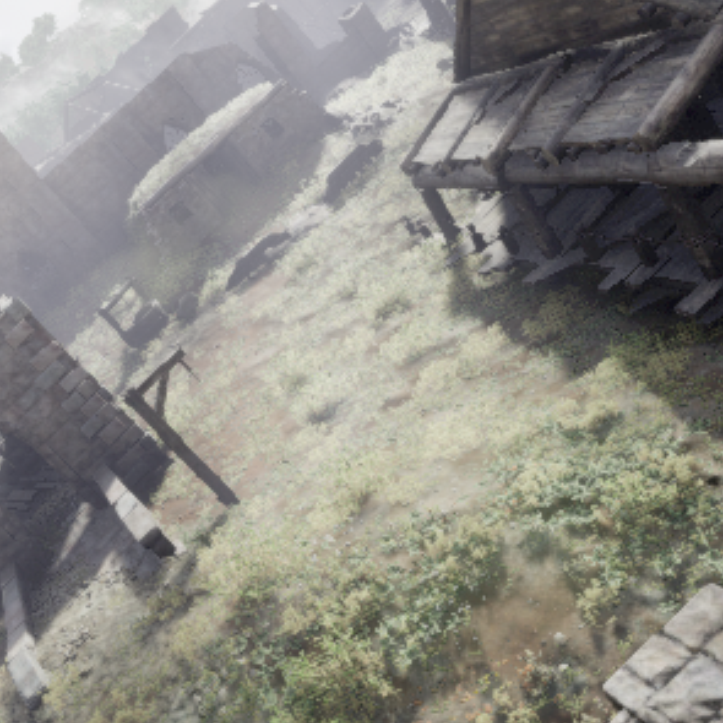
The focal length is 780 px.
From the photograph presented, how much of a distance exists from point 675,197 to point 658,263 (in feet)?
6.85

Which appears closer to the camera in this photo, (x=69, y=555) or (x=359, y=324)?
(x=69, y=555)

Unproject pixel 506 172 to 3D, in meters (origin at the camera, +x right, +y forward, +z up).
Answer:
(2.85, 16.74, 3.94)

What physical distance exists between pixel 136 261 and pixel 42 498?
1512 centimetres

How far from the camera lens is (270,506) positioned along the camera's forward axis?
50.0ft

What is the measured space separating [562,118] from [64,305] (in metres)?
28.0

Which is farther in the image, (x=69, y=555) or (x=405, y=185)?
(x=405, y=185)

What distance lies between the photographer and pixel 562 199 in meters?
19.3

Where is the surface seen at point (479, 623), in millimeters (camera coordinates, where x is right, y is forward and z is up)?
(1393, 10471, -3299)

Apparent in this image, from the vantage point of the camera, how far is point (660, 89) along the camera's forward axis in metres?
13.4

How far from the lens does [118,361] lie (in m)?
28.5

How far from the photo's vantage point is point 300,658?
36.3ft

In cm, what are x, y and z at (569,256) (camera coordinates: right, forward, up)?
(413, 1701, 222)

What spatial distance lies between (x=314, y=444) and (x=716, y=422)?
8174 mm

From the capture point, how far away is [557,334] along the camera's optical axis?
52.3 feet

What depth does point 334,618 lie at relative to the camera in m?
11.2

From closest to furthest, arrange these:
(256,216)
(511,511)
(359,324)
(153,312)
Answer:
1. (511,511)
2. (359,324)
3. (153,312)
4. (256,216)

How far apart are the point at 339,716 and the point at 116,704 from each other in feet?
13.9

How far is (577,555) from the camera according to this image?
419 inches

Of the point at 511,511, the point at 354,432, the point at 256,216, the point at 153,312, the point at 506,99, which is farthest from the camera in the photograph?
the point at 256,216

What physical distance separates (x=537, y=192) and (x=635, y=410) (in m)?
9.71

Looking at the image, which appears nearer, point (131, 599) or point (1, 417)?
point (131, 599)

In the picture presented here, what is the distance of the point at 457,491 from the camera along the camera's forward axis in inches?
498
